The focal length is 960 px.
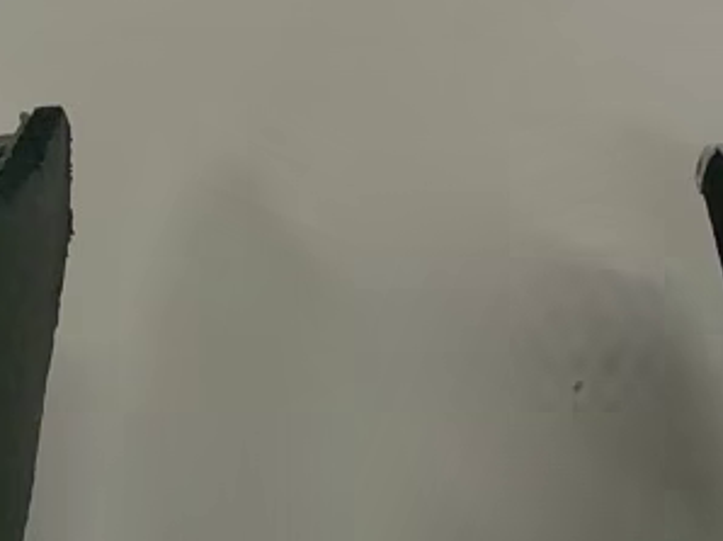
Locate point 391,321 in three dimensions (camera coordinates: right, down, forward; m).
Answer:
(0.003, 0.006, 0.113)

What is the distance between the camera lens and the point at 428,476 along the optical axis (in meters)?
0.10

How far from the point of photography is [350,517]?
0.334ft

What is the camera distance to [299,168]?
0.401ft

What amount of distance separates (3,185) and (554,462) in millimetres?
62

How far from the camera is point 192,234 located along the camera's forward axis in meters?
0.12

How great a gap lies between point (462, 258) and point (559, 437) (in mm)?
24

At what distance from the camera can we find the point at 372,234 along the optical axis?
11.8 centimetres

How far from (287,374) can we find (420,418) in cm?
1.6

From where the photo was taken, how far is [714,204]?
3.75 inches

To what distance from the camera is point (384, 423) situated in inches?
4.20

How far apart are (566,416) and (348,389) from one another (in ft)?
0.08

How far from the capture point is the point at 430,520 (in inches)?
3.99

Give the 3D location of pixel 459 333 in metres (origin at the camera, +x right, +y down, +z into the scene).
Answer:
(0.011, 0.007, 0.111)

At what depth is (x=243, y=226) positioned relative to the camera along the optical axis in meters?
0.12

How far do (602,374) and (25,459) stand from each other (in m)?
0.06

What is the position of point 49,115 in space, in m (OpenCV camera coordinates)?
(-0.031, -0.015, 0.093)
